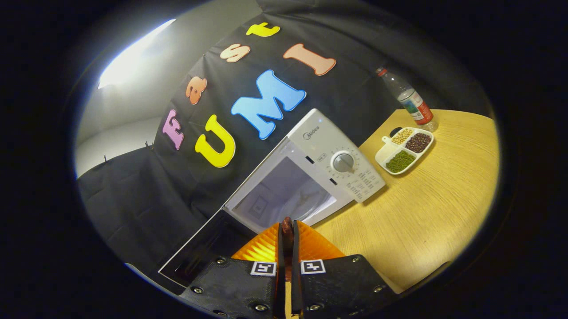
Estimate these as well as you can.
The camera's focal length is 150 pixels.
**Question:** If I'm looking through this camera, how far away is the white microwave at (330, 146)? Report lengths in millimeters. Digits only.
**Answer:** 247

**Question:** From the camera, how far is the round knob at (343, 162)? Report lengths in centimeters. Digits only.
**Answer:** 25.3

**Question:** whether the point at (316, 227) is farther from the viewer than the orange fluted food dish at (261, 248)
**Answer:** yes

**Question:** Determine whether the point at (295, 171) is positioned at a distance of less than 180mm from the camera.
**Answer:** no

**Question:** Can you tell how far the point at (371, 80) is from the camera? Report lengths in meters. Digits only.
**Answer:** 0.527

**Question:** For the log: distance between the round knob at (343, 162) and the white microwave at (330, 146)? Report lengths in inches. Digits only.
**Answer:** 1.6

